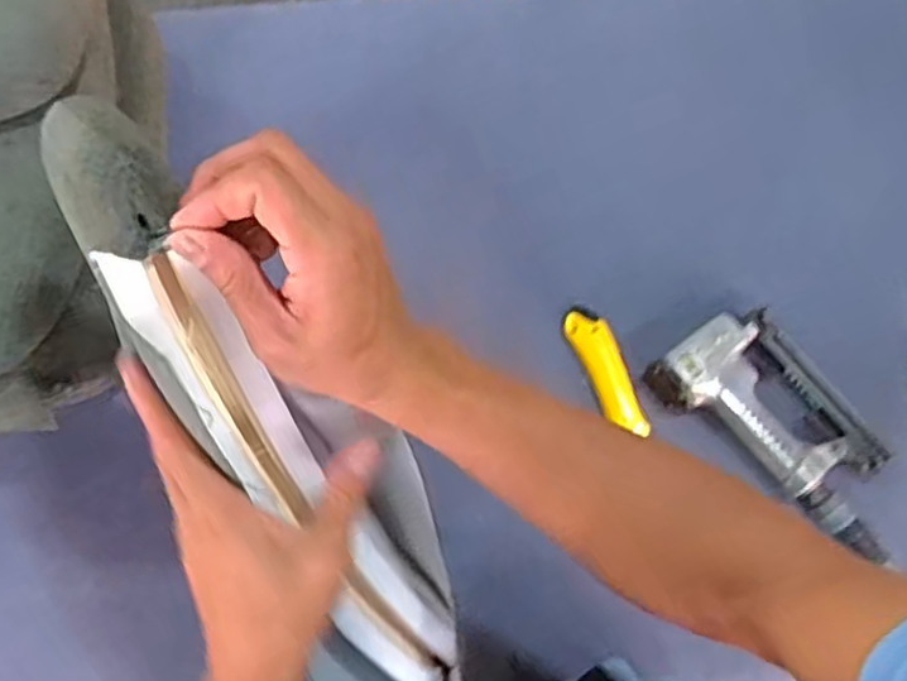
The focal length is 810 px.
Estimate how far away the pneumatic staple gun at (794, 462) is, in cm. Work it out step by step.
Opposite edges: (643, 371), (889, 562)
True span ~ 27.7 cm
Span in the image = sqrt((889 - 643)**2 + (562 - 371)**2) = 311 px
Distance = focal length * true span / span in the image = 810 * 27.7 / 311 = 72.1 cm
